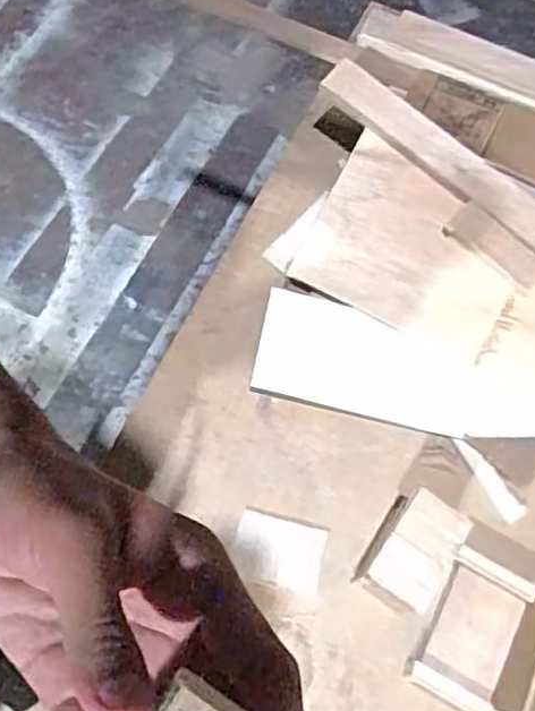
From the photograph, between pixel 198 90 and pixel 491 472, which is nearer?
pixel 491 472

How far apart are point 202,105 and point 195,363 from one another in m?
1.169

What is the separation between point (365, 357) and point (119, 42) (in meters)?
1.437

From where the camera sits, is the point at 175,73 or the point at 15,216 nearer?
the point at 15,216

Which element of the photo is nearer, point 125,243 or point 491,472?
point 491,472

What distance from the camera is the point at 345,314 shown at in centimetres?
72.6

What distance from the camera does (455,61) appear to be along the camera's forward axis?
0.820 meters

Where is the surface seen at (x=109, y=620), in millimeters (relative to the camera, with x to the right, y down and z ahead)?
(-46, 77, 213)

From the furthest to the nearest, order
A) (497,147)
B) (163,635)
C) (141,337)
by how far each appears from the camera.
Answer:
(141,337), (497,147), (163,635)

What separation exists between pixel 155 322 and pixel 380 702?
1.035 meters

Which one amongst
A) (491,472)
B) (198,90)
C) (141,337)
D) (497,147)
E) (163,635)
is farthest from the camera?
(198,90)

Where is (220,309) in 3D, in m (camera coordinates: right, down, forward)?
(-0.050, -0.049, 0.761)

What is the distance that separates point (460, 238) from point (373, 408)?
186 mm

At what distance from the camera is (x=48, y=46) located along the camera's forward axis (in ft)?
5.744

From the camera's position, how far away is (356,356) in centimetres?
72.1

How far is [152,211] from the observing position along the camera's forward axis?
163.8 cm

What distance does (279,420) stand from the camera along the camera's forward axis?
724 millimetres

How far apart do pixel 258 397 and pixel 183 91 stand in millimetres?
1241

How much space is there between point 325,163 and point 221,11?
231 mm

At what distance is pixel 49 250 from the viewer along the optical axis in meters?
1.617

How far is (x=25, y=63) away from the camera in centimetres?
170.5

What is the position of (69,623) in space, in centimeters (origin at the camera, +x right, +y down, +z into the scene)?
(-5.8, 7.7, 21.1)

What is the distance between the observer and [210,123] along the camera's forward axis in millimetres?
1715
